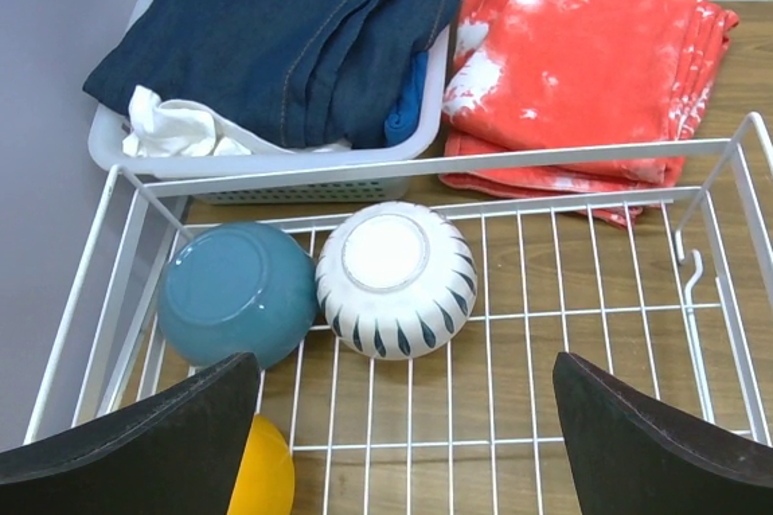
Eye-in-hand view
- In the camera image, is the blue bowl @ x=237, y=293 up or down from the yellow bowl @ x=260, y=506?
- Up.
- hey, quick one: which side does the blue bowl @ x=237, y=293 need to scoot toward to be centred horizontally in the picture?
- Right.
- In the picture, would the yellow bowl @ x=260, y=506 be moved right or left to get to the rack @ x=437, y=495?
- Right.
